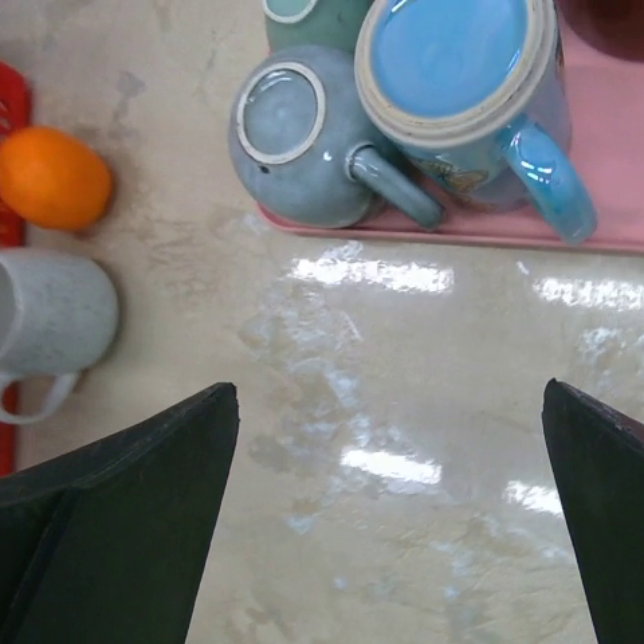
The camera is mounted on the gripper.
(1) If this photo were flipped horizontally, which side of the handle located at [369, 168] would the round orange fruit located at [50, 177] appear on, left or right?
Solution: Right.
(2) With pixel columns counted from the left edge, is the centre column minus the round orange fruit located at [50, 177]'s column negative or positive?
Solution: Positive.
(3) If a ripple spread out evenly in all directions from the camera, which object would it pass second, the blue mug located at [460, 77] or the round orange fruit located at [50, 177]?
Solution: The round orange fruit.
